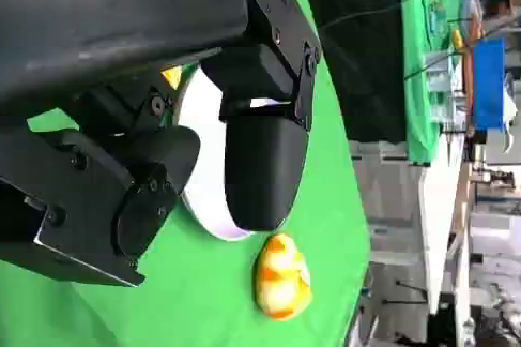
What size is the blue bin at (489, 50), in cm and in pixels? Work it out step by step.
Physical size ≈ 22.9 cm
Edge pixels: (487, 128), (489, 39)
Size in the image = √((489 − 487)² + (128 − 39)²) = 89 px
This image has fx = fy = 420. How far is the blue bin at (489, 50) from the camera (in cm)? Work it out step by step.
Distance = focal length × physical size ÷ size in the image = 420 × 22.9 ÷ 89 = 108.1 cm
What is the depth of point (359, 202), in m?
0.88
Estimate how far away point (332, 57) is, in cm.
110.4
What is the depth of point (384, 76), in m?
1.07
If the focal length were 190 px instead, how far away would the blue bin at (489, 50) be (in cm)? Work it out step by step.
Distance = focal length × physical size ÷ size in the image = 190 × 22.9 ÷ 89 = 48.9 cm
